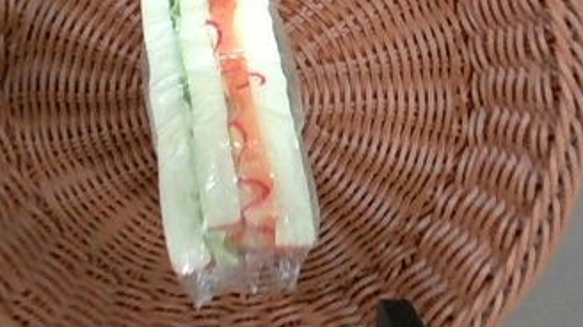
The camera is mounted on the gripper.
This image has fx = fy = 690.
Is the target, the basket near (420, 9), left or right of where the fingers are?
right
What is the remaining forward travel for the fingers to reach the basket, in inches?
approximately 6.5 inches
